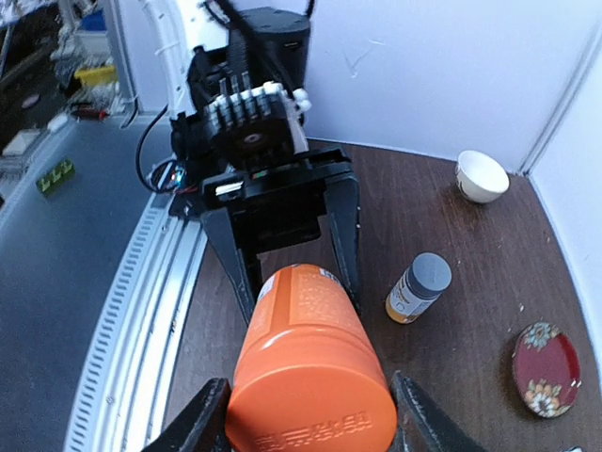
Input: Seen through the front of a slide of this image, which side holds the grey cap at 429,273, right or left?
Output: Right.
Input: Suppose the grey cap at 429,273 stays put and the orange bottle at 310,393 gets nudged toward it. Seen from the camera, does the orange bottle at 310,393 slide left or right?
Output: Right.
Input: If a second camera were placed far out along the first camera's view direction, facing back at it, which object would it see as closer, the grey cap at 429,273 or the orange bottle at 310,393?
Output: The grey cap.
